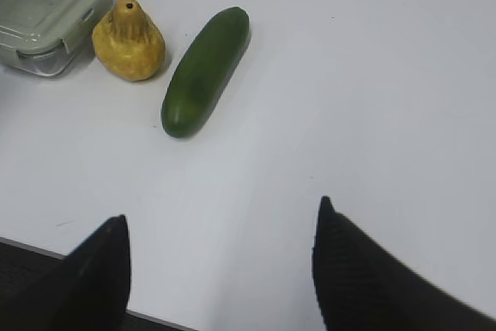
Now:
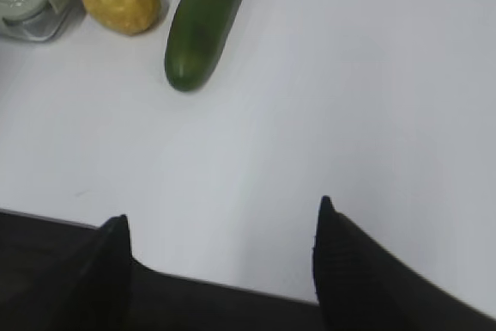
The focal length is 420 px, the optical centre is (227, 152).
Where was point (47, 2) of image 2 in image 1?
[61, 41]
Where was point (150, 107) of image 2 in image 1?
[143, 148]
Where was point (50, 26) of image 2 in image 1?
[58, 64]
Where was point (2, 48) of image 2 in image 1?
[8, 79]
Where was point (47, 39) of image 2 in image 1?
[53, 75]
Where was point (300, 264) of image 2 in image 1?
[273, 315]
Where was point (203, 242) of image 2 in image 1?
[179, 283]
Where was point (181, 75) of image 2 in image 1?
[176, 121]
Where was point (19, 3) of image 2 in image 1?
[34, 38]
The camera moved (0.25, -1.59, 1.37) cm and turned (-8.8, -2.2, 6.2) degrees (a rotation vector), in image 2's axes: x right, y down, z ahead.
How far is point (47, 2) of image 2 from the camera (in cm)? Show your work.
Match in image 1: (61, 41)
Lens distortion: small
Without the rotation = (61, 41) rotated by (8.8, 2.2, -6.2) degrees = (57, -10)
Disparity in y = -10 - 2 = -12 px
Pixels from centre = -10 - 152 = -162 px
Depth = (focal length · move down - pixels from centre · move ahead) / disparity = (420 · (-1.59) - (-162) · 1.37) / (-12) = (-667.8 - (-221.94)) / (-12) = -445.86 / (-12) = 37.2 cm
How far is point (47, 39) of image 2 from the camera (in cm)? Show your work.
Match in image 1: (53, 75)
Lens distortion: small
Without the rotation = (53, 75) rotated by (8.8, 2.2, -6.2) degrees = (55, 27)
Disparity in y = 27 - 39 = -12 px
Pixels from centre = 27 - 152 = -125 px
Depth = (focal length · move down - pixels from centre · move ahead) / disparity = (420 · (-1.59) - (-125) · 1.37) / (-12) = (-667.8 - (-171.25)) / (-12) = -496.55 / (-12) = 41.4 cm
